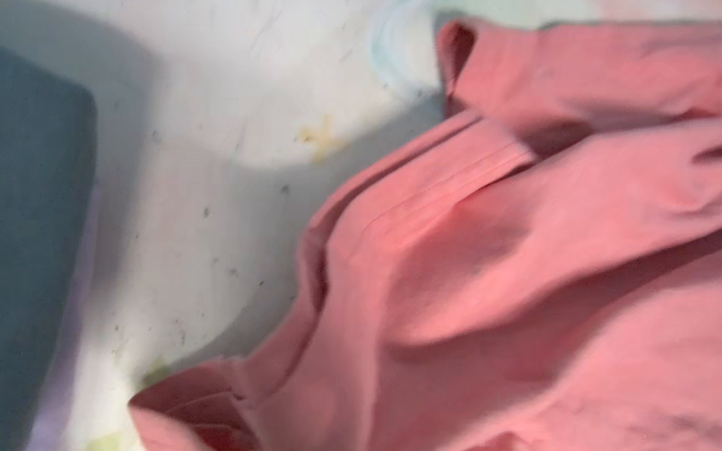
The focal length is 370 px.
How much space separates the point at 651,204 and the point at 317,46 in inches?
7.69

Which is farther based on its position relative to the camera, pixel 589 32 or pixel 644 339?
pixel 589 32

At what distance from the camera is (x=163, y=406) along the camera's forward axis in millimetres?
138

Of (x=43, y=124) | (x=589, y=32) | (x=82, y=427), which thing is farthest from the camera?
(x=589, y=32)

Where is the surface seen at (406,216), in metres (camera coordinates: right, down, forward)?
(0.020, -0.003, 0.180)

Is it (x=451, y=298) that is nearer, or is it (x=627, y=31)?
(x=451, y=298)

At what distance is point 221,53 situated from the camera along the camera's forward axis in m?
0.173

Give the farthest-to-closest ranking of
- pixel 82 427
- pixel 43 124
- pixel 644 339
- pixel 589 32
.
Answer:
pixel 589 32 > pixel 644 339 > pixel 82 427 > pixel 43 124

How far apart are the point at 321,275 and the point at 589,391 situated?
0.157 m

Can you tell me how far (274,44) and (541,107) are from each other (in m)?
0.146

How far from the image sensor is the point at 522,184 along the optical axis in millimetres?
193

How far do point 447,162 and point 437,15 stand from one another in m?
0.078

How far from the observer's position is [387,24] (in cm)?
20.1

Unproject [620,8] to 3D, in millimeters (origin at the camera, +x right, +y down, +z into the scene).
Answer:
(147, -114, 250)

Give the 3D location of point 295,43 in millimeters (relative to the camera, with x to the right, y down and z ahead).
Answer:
(-33, -81, 185)

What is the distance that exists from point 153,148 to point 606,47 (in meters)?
0.250

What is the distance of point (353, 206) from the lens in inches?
6.70

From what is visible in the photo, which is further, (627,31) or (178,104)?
(627,31)

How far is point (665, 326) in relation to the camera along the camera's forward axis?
8.46 inches

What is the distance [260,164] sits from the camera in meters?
0.172

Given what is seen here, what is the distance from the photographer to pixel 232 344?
157mm

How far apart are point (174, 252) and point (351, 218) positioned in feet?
0.265

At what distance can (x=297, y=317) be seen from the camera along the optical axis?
0.523ft
